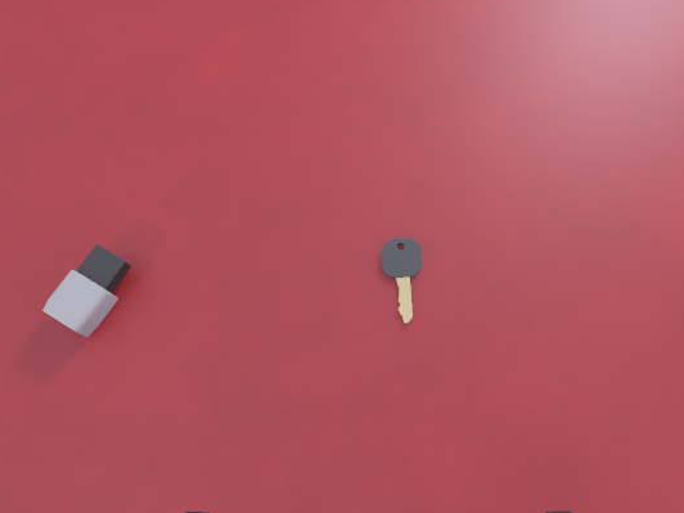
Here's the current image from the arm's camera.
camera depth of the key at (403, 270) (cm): 37.3
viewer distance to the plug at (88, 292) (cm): 36.4
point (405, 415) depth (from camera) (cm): 35.3
